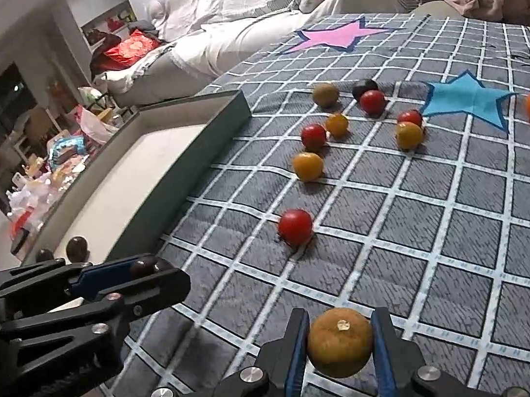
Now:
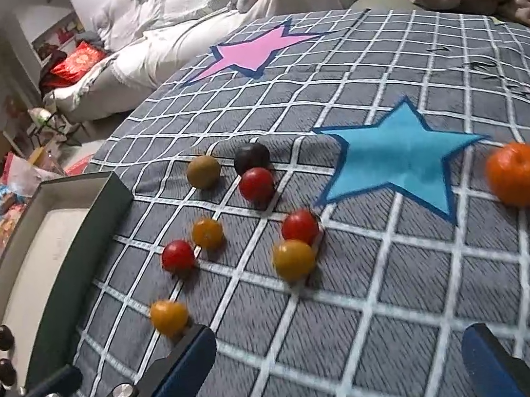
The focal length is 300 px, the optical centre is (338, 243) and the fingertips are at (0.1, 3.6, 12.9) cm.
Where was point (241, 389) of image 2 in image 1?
[372, 206]
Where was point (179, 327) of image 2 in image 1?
[315, 176]
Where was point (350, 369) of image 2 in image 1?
[452, 194]
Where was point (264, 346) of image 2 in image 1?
[389, 182]
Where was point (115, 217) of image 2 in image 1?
[234, 127]
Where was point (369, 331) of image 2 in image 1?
[462, 175]
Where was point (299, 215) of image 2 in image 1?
[410, 113]
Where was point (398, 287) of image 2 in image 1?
[476, 156]
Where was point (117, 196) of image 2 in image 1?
[239, 111]
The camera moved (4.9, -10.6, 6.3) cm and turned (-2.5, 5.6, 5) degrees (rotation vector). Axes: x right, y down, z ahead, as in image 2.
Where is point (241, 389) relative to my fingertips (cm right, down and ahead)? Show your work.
In image 1: (372, 206)
Lens distortion: too large to triangulate
Depth by eye ≈ 13.1 cm
Right of the camera ≈ -4.8 cm
Down from the camera ≈ 7.3 cm
From the fingertips = (right, down, depth) − fingertips = (-4.8, 7.3, 13.1) − (0.1, 3.6, 12.9) = (-4.9, 3.7, 0.2) cm
If I closed now, would that point be between the fingertips? no
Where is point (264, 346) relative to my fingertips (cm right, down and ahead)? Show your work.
In image 1: (389, 182)
Lens distortion: small
With the camera's turn undone = (389, 182) rotated by (2.5, -5.6, -5) degrees = (354, 166)
Disparity in y = 166 − 346 = -180 px
Pixels from centre = 166 − 243 = -77 px
Depth = (focal length × move down − pixels from centre × move ahead) ÷ disparity = (300 × (-10.6) − (-77) × 6.3) ÷ (-180) = (-3180 − (-485.1)) ÷ (-180) = -2694.9 ÷ (-180) = 15.0 cm
Right of the camera ≈ -3.9 cm
Down from the camera ≈ 5.5 cm
From the fingertips = (right, down, depth) − fingertips = (-3.9, 5.5, 15.0) − (0.1, 3.6, 12.9) = (-4.0, 1.9, 2.1) cm
If I closed now, would that point be between the fingertips? no
